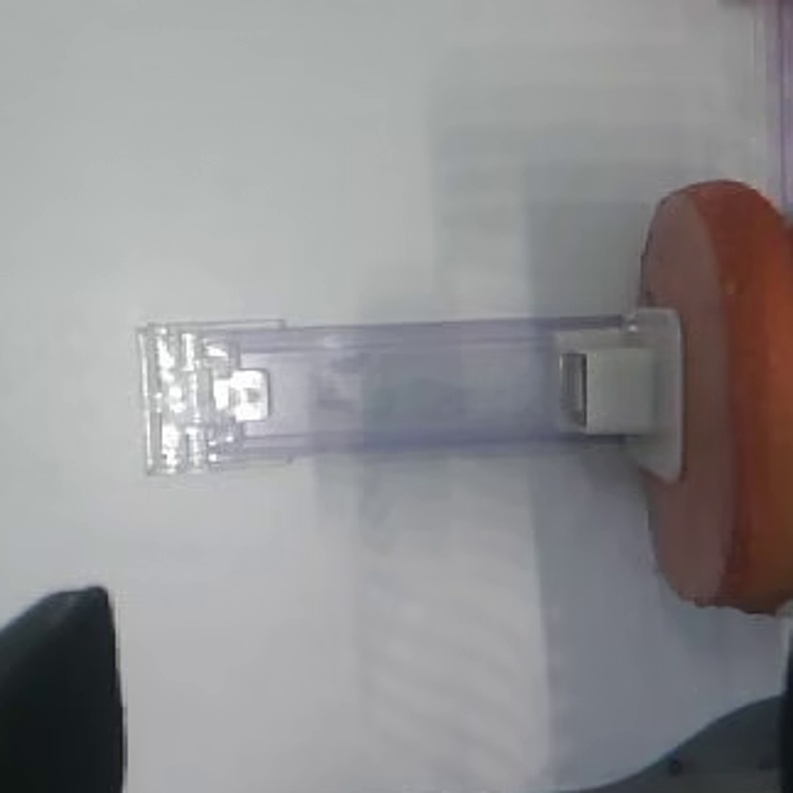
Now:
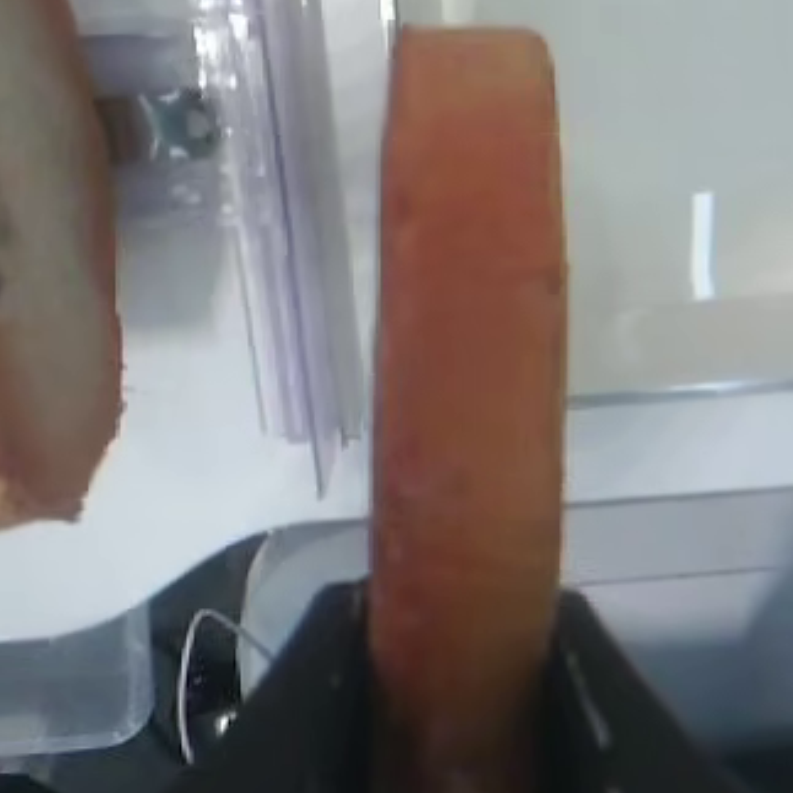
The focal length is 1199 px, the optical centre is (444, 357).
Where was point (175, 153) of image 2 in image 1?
hidden
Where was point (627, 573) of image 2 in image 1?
out of view
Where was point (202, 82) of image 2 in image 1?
hidden
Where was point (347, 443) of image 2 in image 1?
out of view
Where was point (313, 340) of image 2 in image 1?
out of view
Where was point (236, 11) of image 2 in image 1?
hidden
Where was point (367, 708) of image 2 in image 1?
on the gripper
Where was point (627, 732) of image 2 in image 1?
on the gripper
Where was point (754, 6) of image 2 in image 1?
out of view
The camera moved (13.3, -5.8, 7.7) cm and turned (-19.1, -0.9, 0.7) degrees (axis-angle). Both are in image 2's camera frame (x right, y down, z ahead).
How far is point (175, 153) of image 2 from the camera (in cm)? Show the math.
In image 1: hidden, so can't triangulate
Estimated depth ≈ 22.6 cm
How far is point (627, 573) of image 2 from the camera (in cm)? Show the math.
In image 1: out of view, so can't triangulate
Estimated depth ≈ 52.8 cm
